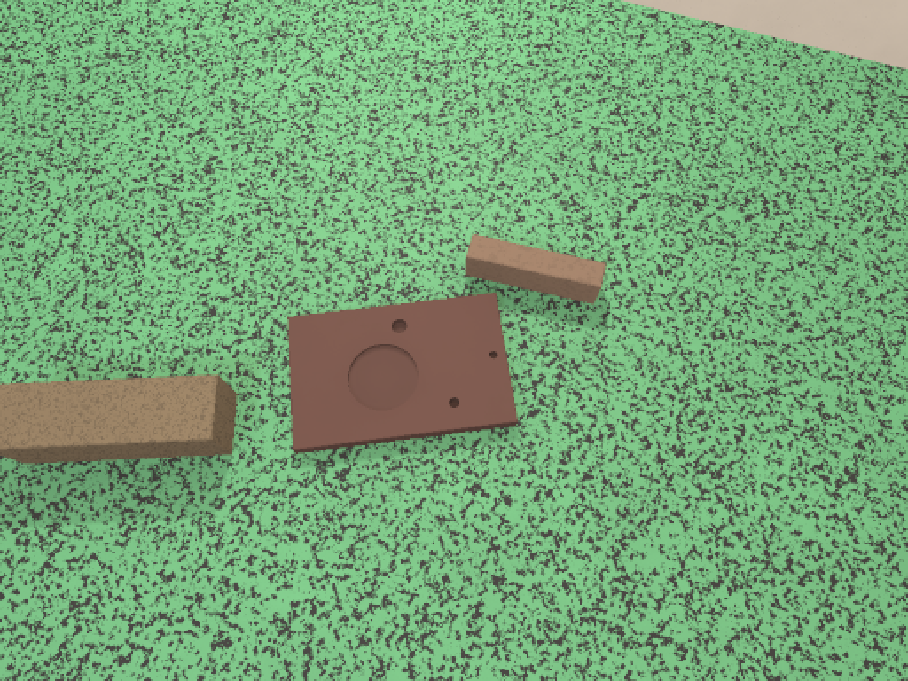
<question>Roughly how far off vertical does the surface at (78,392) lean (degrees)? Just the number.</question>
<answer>90</answer>
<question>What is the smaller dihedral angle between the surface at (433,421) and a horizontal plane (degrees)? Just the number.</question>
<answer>2</answer>
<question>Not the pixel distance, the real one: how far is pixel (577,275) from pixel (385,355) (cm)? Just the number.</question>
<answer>14</answer>
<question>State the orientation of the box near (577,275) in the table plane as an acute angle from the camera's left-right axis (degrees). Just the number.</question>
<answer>14</answer>
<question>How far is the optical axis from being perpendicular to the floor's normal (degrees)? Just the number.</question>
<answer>68</answer>
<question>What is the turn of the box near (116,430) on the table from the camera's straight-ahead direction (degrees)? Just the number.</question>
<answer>87</answer>
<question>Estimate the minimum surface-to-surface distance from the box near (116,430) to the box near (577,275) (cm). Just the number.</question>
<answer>18</answer>
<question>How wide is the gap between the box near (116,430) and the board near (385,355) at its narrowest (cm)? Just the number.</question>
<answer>4</answer>
